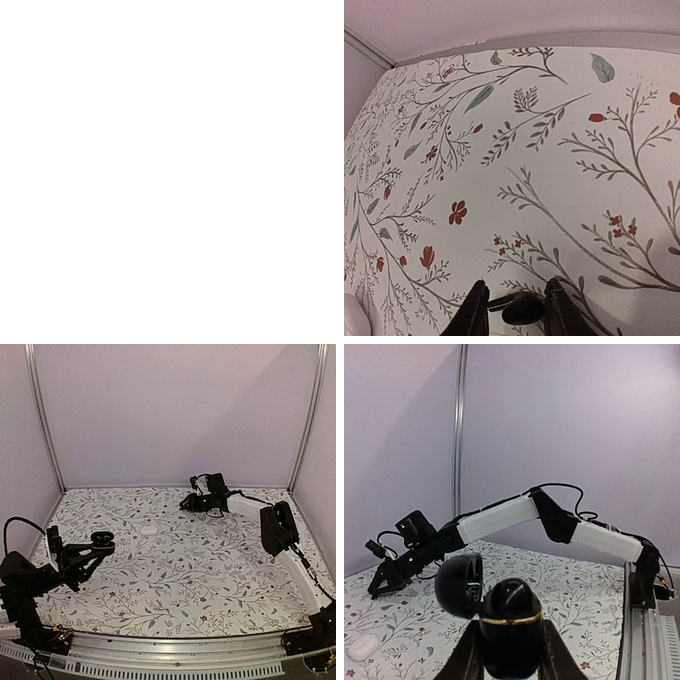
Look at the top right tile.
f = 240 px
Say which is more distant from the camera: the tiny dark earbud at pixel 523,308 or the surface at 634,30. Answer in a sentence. The surface at 634,30 lies farther out.
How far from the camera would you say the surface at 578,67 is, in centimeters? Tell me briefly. Roughly 14.0 centimetres from the viewpoint.
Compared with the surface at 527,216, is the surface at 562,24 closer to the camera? No
